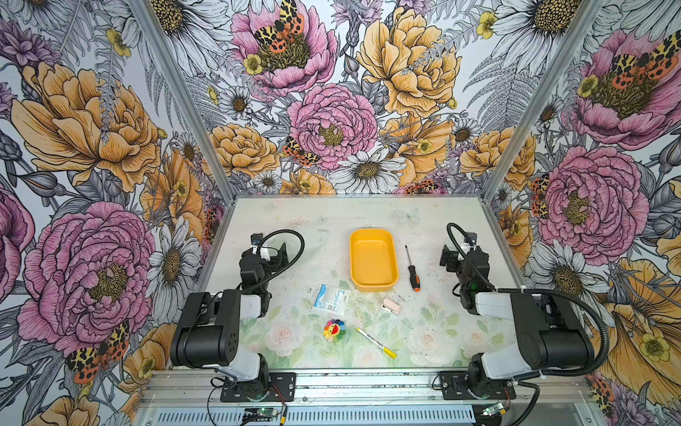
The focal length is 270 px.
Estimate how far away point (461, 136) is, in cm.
105.6
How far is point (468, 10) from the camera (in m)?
0.756
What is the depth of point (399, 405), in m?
0.735
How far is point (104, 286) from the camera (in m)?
0.625
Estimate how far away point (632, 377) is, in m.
0.649
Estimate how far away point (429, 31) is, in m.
0.788
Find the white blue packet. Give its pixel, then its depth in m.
(331, 299), 0.914 m
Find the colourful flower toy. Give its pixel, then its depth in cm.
(334, 330), 84.3 cm
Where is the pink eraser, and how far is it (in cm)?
(392, 307), 87.8 cm
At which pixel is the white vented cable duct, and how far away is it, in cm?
(463, 416), 71.7 cm
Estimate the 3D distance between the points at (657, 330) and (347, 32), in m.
1.064
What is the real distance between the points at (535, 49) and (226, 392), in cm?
135.2
